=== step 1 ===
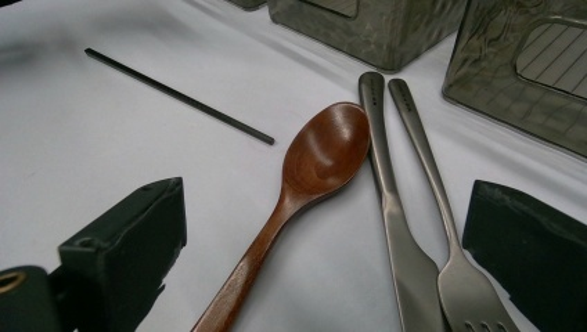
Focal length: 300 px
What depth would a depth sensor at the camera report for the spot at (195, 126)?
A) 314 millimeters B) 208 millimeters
B
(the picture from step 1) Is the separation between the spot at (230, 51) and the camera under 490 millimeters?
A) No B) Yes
B
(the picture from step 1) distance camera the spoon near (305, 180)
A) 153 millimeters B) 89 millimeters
A
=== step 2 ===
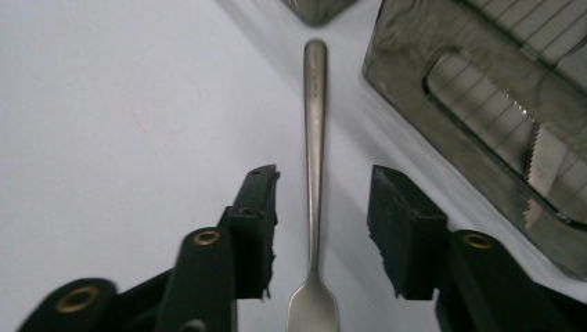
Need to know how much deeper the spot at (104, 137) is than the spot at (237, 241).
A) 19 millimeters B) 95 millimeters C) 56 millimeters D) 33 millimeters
B
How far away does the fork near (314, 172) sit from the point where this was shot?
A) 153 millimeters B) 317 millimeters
A
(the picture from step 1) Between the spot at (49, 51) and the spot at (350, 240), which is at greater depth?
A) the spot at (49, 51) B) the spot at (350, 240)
A
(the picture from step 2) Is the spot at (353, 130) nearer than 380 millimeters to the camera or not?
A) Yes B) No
A
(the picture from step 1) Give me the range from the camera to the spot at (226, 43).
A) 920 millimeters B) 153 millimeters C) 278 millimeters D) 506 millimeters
C
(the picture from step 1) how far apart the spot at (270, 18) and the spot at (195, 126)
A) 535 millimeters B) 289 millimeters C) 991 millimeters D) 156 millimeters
D
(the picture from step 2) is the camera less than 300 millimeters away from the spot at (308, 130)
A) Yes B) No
A
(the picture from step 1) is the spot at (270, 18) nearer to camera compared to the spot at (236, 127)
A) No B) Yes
A
